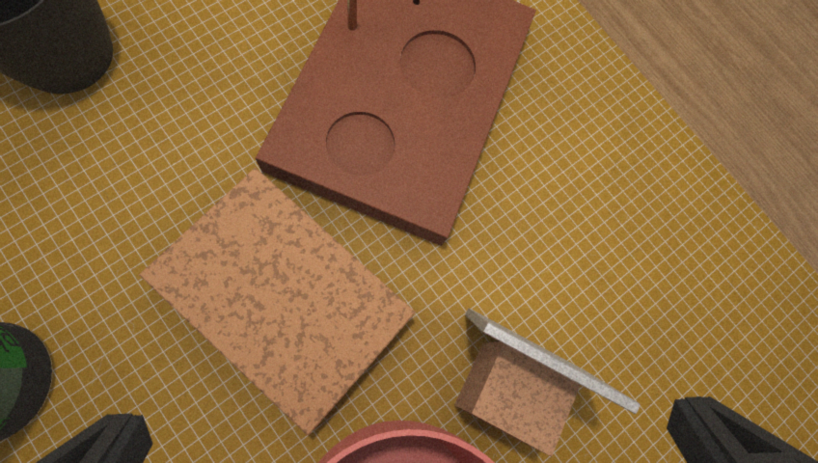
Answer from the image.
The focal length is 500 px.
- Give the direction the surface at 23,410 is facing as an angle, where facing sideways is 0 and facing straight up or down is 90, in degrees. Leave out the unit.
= 0
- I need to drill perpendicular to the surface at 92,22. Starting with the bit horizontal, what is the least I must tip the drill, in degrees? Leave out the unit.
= 6
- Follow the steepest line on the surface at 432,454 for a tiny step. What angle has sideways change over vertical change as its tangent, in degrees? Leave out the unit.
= 90
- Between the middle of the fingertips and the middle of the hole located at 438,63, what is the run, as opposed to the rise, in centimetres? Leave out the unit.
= 20.7
